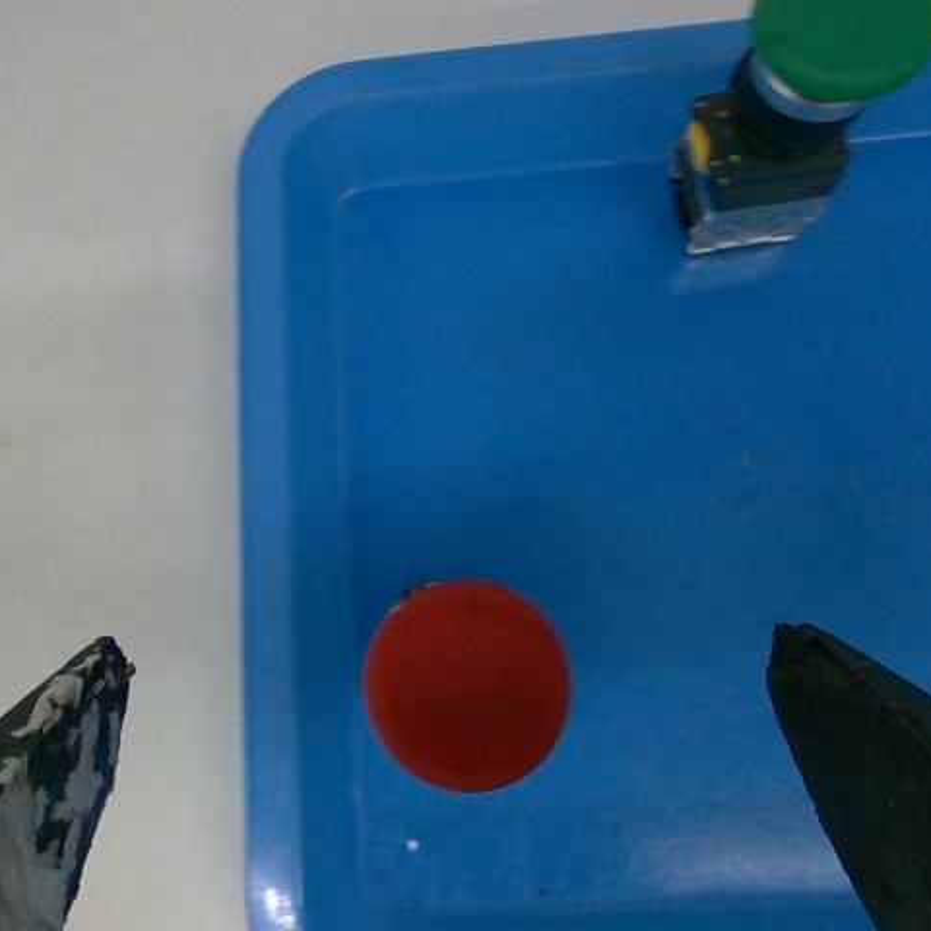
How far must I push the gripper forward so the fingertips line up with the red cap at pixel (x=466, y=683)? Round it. 3 cm
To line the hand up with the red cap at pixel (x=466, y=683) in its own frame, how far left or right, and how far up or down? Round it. 1 cm right, 3 cm down
